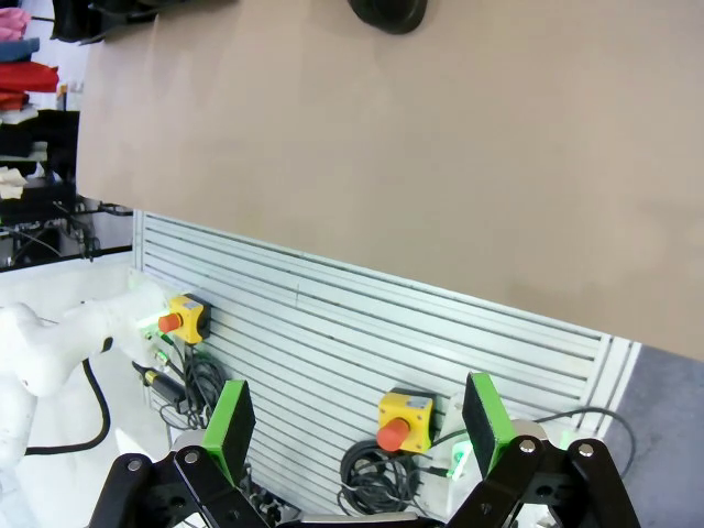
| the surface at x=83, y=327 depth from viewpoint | 66.9 centimeters. |
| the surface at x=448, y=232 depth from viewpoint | 39.2 centimeters. |
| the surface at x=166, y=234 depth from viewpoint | 83.7 centimeters. |
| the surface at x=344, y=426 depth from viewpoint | 67.5 centimeters. |
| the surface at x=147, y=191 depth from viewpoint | 62.3 centimeters. |
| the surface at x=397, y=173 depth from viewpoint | 40.6 centimeters. |
